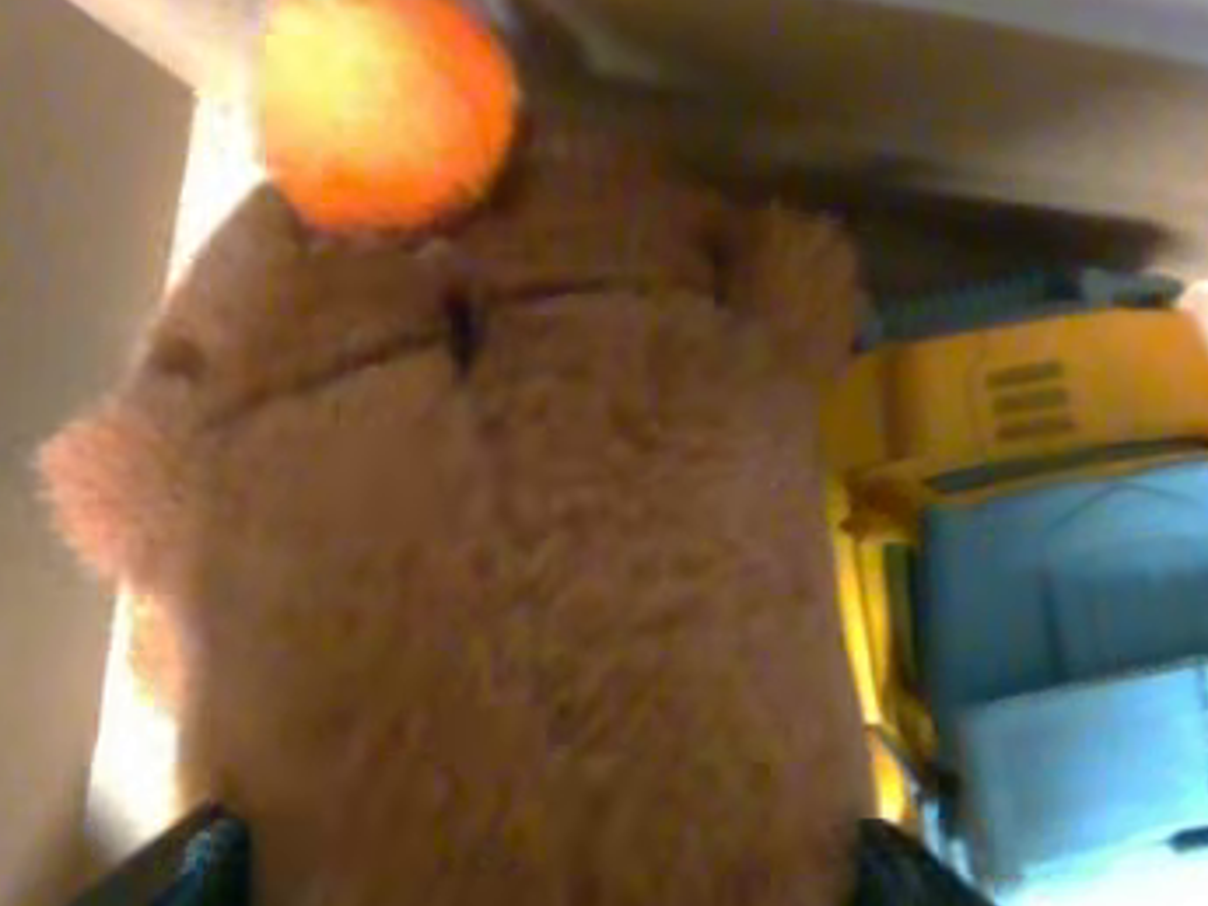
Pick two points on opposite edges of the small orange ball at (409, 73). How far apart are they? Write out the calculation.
True span ≈ 2.1 cm
Edge pixels: (250, 73), (516, 73)
Span in pixels = 516 - 250 = 266 px
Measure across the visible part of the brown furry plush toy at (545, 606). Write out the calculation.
True span ≈ 5.5 cm
Edge pixels: (147, 612), (833, 602)
Span in pixels = √((833 - 147)² + (612 - 602)²) = 686 px
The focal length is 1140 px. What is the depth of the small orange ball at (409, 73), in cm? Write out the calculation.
Depth = focal length · true span / span in pixels = 1140 · 2.1 / 266 = 9.0 cm
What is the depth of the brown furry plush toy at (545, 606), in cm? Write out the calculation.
Depth = focal length · true span / span in pixels = 1140 · 5.5 / 686 = 9.1 cm
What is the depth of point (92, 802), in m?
0.19
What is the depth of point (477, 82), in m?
0.09
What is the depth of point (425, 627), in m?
0.08
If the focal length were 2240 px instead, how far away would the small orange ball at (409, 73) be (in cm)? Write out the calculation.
Depth = focal length · true span / span in pixels = 2240 · 2.1 / 266 = 17.7 cm
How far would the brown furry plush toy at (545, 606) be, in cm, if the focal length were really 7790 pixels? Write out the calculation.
Depth = focal length · true span / span in pixels = 7790 · 5.5 / 686 = 62.5 cm
